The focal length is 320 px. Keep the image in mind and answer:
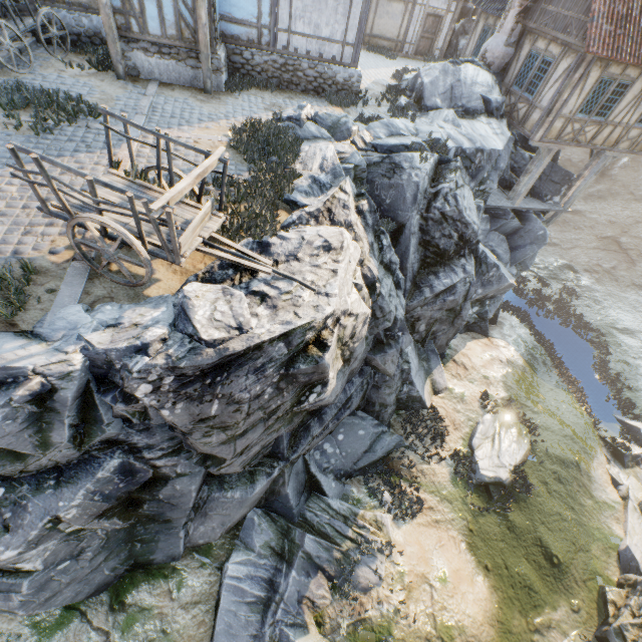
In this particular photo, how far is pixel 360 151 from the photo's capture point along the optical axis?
32.2 ft

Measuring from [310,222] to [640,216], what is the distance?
34840 mm

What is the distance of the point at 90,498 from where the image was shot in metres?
4.94

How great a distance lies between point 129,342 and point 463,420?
13094mm

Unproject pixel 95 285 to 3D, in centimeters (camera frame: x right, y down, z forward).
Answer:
(-345, -55, 492)

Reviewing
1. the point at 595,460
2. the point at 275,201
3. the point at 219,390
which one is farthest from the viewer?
the point at 595,460

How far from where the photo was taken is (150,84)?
10.2 meters

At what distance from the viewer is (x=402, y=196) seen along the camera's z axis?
9.43 meters

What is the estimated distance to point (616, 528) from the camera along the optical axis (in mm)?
12633

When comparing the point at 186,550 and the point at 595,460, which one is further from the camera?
the point at 595,460

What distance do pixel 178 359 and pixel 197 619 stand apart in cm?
739

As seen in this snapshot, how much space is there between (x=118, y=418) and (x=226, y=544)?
236 inches

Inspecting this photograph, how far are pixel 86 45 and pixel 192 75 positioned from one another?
397 centimetres

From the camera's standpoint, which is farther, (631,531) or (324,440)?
(631,531)

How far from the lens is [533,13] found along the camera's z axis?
1317 cm

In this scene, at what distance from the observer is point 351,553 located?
911 cm

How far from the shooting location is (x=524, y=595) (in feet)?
33.5

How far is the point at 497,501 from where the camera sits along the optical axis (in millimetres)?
11758

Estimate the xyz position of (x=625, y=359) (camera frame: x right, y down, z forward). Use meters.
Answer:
(18.91, 2.40, 19.94)

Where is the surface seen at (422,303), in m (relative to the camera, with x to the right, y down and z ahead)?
(3.56, -0.61, 11.23)

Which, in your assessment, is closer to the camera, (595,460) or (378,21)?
(595,460)

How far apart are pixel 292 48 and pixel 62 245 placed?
11.1 meters

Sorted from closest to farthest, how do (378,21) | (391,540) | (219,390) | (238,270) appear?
(219,390) < (238,270) < (391,540) < (378,21)
